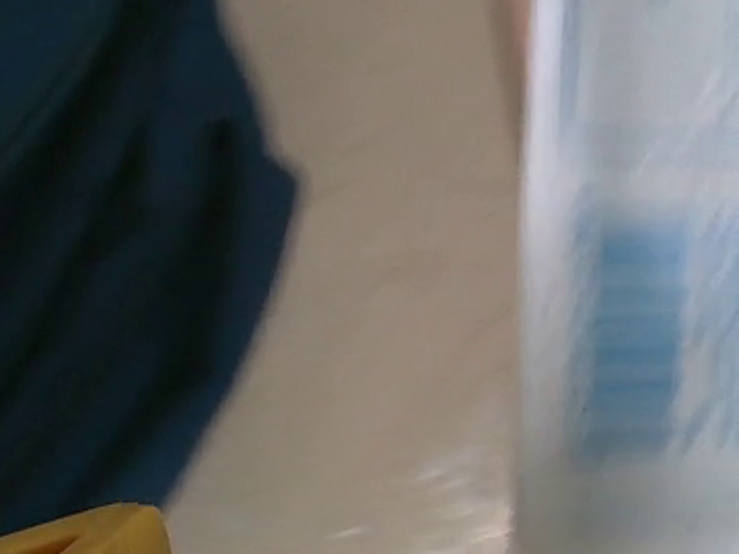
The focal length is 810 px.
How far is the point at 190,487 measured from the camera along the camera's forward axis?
29.0cm

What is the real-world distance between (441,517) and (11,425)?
0.168 meters

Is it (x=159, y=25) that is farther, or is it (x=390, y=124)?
(x=390, y=124)

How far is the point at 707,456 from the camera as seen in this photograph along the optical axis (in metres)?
0.108

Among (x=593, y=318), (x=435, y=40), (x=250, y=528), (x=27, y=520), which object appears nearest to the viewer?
(x=593, y=318)

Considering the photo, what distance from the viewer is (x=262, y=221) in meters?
0.274

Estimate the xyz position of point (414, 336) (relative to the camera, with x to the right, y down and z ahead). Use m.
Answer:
(0.020, 0.025, 0.343)

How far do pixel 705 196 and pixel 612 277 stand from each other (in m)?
0.016

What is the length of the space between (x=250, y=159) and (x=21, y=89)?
7.1 cm

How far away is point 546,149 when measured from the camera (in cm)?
9.4

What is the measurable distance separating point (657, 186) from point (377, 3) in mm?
327

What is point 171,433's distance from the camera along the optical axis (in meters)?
0.247

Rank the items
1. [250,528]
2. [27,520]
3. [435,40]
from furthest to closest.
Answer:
1. [435,40]
2. [250,528]
3. [27,520]

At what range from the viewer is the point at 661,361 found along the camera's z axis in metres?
0.103

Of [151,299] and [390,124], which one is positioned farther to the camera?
[390,124]

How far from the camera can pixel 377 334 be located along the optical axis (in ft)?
1.104

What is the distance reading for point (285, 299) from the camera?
326 millimetres

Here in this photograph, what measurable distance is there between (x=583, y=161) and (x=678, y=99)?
0.049 feet

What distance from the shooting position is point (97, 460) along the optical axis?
0.229 meters

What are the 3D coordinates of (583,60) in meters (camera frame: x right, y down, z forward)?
(0.025, -0.026, 0.092)

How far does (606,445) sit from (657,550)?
0.020m

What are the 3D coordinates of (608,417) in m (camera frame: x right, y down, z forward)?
(0.032, 0.019, 0.104)
